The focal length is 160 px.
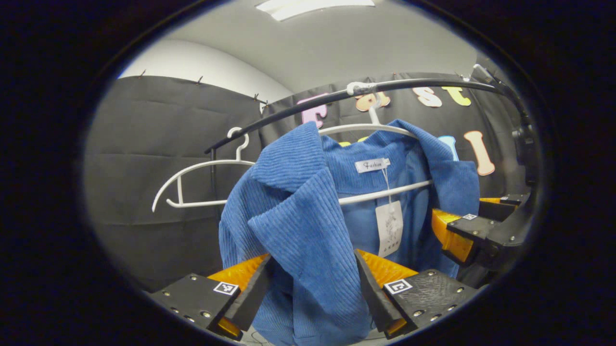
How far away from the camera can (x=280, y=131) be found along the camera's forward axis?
114.4cm

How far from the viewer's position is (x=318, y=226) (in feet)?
0.364

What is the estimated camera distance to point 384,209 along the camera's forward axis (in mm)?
195

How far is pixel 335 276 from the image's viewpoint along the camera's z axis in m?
0.091

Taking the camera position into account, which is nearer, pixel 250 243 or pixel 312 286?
pixel 312 286

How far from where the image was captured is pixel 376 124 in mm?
192

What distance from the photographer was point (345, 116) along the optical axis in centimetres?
94.5

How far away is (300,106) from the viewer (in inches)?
10.21

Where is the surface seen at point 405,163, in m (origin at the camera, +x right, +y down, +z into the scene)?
(0.159, -0.023, 0.215)

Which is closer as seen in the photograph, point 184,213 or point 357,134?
point 184,213

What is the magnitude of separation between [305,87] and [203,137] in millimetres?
2575

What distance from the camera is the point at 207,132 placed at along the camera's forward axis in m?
0.845

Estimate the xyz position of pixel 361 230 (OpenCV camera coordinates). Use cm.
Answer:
(7.3, 8.6, 19.0)

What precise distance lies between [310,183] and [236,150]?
1.053 meters

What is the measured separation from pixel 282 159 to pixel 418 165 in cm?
21.7

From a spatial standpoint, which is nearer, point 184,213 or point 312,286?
point 312,286

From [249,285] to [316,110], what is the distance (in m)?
1.158

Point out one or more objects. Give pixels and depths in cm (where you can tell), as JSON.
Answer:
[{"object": "bare hanger", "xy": [201, 164]}, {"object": "jacket", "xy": [308, 225], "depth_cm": 11.4}, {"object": "paper tag", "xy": [389, 228], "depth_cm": 19.4}, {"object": "rail", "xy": [423, 82]}]
